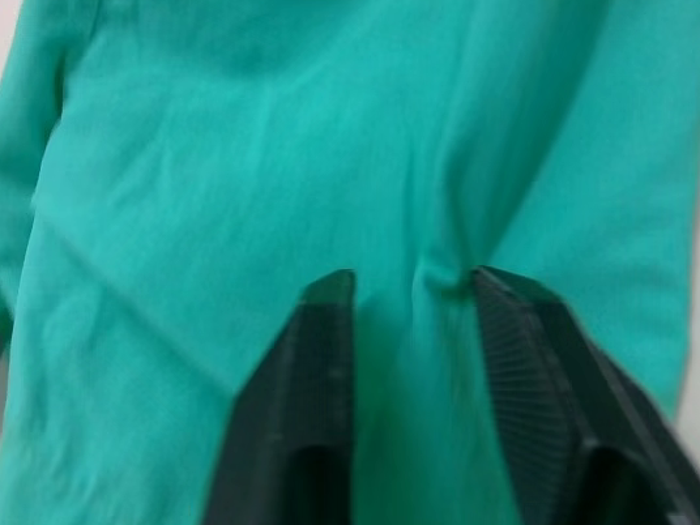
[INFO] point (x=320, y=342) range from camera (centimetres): 7.4
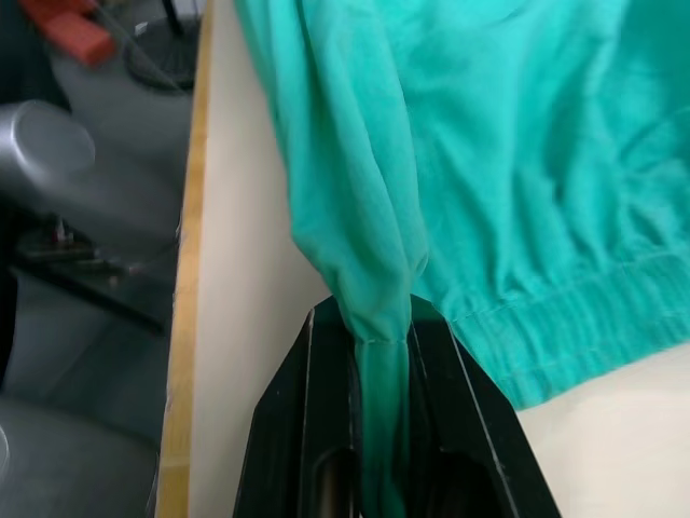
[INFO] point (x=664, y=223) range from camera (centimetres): 11.3
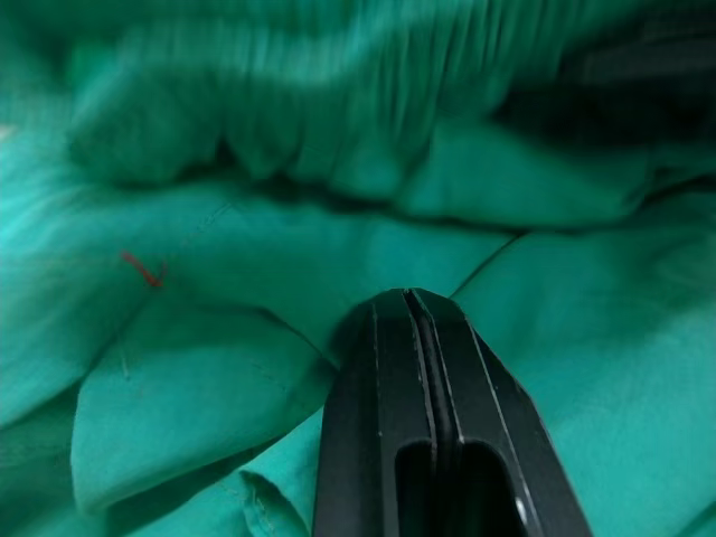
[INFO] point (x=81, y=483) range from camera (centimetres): 7.2
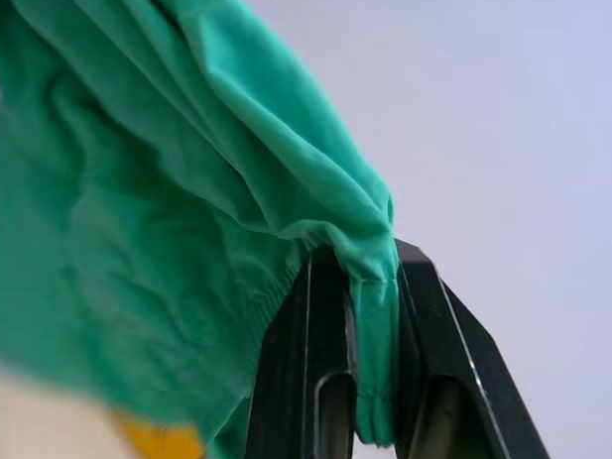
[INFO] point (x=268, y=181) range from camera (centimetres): 8.2
